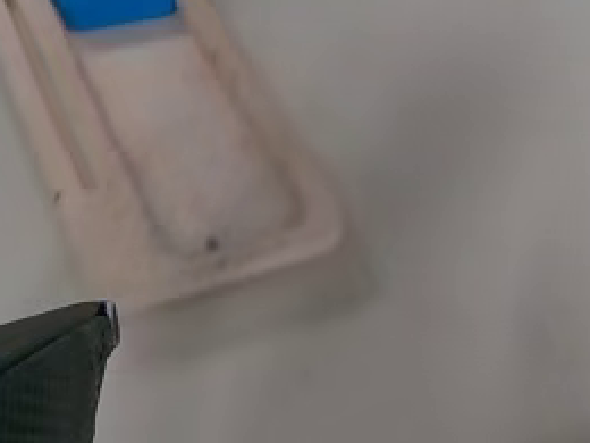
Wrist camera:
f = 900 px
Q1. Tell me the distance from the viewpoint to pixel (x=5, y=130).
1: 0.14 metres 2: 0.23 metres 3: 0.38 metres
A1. 2

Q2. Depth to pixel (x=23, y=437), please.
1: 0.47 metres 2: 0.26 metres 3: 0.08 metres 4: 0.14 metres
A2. 3

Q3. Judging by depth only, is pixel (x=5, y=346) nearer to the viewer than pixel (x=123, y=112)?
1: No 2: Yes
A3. 2

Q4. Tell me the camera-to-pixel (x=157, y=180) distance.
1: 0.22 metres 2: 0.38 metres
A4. 1

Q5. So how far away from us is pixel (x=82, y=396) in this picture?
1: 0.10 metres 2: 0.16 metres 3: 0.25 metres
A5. 1

